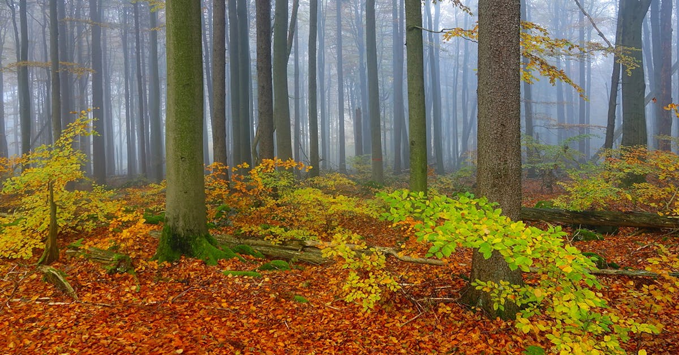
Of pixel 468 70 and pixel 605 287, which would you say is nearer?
pixel 605 287

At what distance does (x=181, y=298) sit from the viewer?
4590mm

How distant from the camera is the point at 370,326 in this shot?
405 centimetres

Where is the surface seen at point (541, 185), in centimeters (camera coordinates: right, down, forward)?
(946, 37, 1566)

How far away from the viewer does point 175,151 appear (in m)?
5.48

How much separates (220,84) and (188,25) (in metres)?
6.30

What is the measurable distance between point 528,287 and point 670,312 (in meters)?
2.32

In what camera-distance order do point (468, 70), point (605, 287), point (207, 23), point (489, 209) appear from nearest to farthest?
1. point (489, 209)
2. point (605, 287)
3. point (207, 23)
4. point (468, 70)

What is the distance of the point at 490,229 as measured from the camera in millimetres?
2812

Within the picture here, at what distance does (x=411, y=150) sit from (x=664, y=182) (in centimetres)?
953

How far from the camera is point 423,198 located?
3.40 metres

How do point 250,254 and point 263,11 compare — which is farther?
point 263,11

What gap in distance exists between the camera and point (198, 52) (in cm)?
628

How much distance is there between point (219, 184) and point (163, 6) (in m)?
8.90

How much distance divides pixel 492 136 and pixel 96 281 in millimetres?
5753

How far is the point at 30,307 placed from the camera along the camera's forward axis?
4117mm

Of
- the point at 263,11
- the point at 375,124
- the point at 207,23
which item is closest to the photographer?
the point at 263,11

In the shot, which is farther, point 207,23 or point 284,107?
point 207,23

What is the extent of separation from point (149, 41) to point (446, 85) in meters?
37.0

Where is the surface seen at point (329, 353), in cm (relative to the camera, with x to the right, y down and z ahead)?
(-11, 185, 351)

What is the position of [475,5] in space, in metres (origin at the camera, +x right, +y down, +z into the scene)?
(15.90, -20.04, 39.00)

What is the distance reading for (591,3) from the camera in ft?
100

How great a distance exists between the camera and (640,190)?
324 inches
